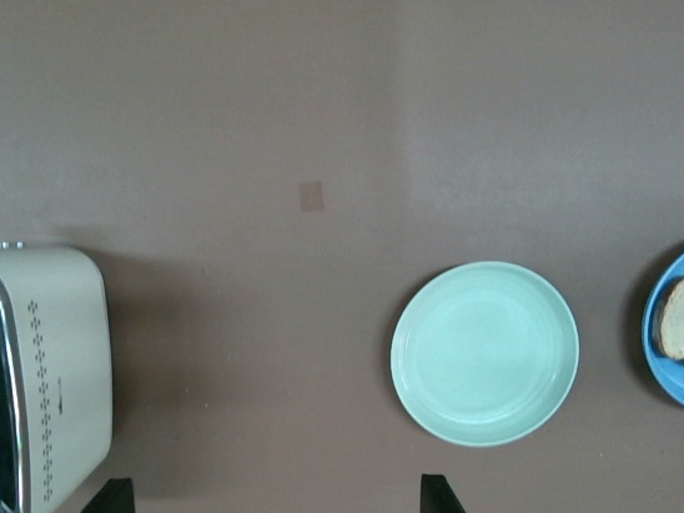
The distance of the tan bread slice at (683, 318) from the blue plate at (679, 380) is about 6.9 centimetres.
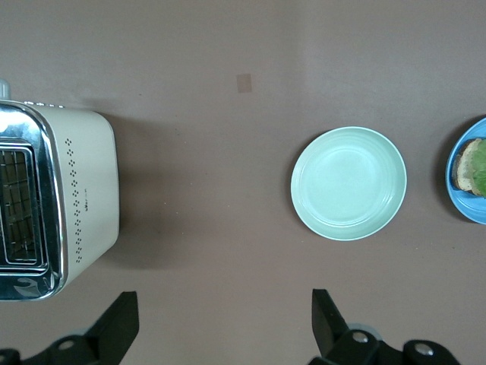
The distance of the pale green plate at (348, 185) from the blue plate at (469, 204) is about 21.9 centimetres.
